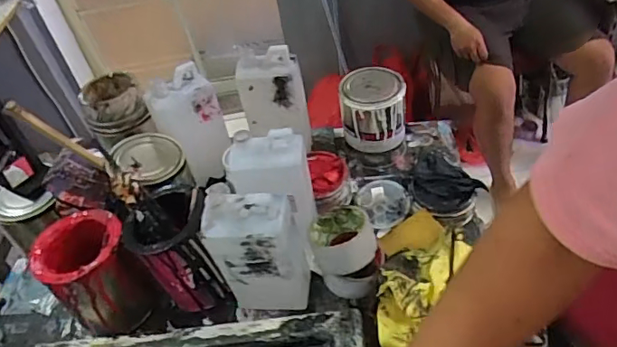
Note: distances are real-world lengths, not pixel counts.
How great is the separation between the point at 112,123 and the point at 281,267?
1.256 feet

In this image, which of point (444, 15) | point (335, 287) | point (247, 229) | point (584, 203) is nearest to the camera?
point (584, 203)

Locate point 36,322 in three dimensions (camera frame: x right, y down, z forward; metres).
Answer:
(-0.397, 0.216, 0.779)

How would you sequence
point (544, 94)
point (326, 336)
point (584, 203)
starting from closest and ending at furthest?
point (584, 203) < point (326, 336) < point (544, 94)

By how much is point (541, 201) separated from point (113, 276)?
1.696 ft

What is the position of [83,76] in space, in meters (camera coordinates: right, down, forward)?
(-1.027, -0.450, 2.333)

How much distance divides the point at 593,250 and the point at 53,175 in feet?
2.193

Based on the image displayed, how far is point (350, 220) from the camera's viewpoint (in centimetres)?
72.8

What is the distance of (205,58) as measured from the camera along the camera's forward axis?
2352 millimetres

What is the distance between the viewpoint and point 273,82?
0.790 m

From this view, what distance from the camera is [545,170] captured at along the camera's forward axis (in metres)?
0.391

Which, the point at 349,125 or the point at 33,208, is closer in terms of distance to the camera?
the point at 33,208

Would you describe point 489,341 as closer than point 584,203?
No

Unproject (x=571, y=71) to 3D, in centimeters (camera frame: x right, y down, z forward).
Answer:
(99.0, -38.3, 184.0)

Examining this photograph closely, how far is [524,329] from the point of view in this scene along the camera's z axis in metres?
0.408

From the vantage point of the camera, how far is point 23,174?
769 mm

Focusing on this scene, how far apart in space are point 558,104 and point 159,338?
6.319 feet

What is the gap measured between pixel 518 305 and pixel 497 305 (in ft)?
0.057

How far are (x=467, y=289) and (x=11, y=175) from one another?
67.8 centimetres

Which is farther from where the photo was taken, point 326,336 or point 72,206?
point 72,206

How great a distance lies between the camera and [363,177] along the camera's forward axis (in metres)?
0.876

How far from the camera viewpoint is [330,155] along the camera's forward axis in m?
0.835

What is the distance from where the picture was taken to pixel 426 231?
0.735m
